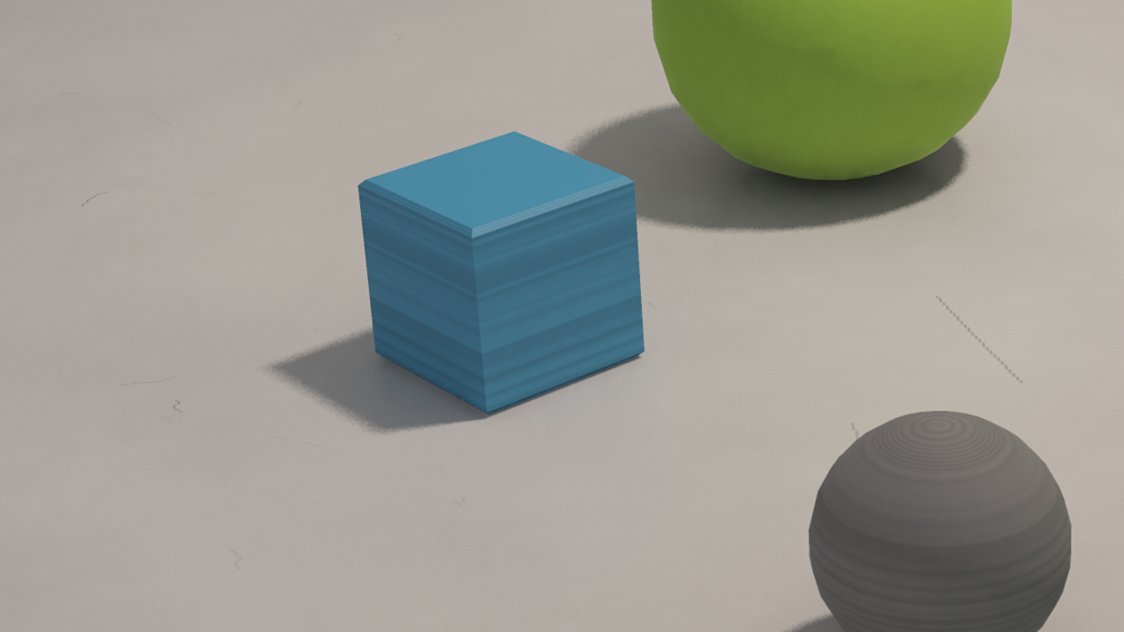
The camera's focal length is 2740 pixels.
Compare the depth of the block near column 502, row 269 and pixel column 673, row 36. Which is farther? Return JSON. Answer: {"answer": "pixel column 673, row 36"}
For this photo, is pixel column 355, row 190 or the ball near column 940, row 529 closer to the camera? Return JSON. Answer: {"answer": "ball near column 940, row 529"}
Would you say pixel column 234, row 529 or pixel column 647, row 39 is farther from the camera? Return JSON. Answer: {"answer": "pixel column 647, row 39"}
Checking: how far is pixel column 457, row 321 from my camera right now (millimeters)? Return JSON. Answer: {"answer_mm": 539}
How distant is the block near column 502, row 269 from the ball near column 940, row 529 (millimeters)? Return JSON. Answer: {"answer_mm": 138}
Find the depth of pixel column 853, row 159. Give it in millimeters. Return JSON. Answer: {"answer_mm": 619}
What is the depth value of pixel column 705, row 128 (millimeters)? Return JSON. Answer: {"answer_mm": 633}
